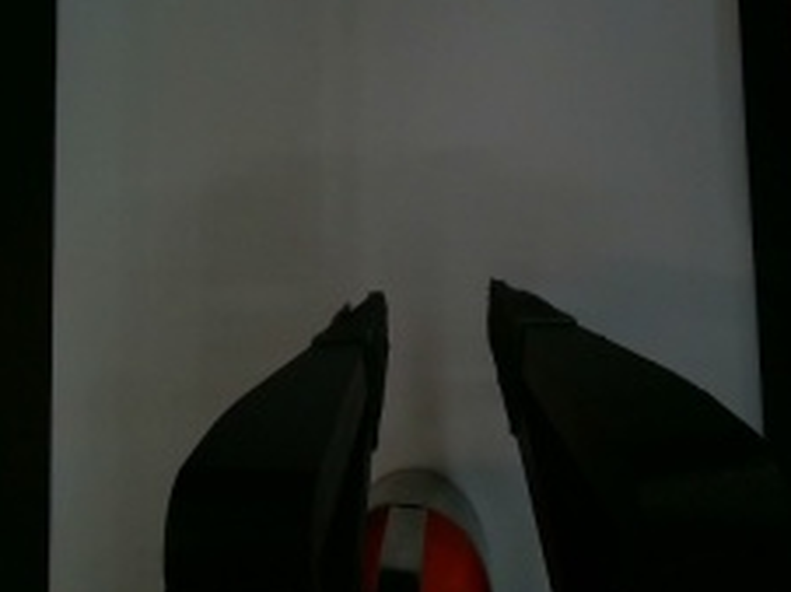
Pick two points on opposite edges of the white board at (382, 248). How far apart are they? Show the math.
Actual size ≈ 27.5 cm
Edges: (57, 248), (750, 248)
Apparent size = 750 - 57 = 693 px
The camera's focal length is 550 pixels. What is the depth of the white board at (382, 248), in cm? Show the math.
Depth = focal length · actual size / apparent size = 550 · 27.5 / 693 = 21.8 cm
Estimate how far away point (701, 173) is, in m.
0.208
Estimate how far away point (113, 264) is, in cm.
22.2
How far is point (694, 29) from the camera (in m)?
0.211
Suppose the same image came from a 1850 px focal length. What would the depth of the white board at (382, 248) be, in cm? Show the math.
Depth = focal length · actual size / apparent size = 1850 · 27.5 / 693 = 73.4 cm
